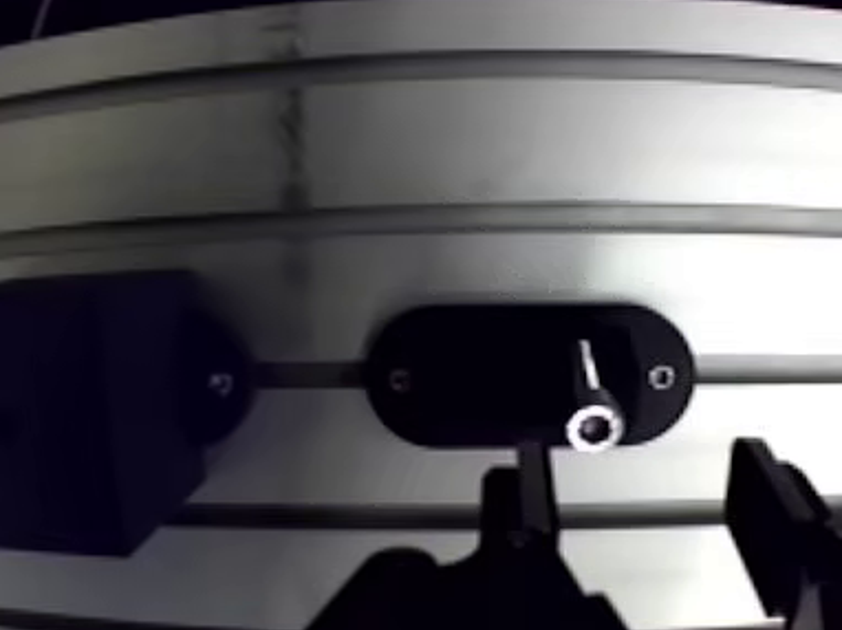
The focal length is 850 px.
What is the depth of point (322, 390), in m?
0.28
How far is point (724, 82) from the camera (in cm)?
25.5
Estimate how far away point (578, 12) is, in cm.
25.1
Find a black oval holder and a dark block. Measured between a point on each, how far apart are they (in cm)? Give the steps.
Black oval holder: pixel (444, 379), depth ≈ 26.4 cm
Dark block: pixel (45, 413), depth ≈ 20.8 cm
Difference across the image ≈ 10.7 cm
Depth difference = 26.4 - 20.8 = 5.6 cm
Total distance = sqrt(difference across the image^2 + depth difference^2) = sqrt(10.7^2 + 5.6^2) = 12.1 cm
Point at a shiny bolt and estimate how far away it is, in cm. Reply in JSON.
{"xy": [594, 402], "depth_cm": 22.3}
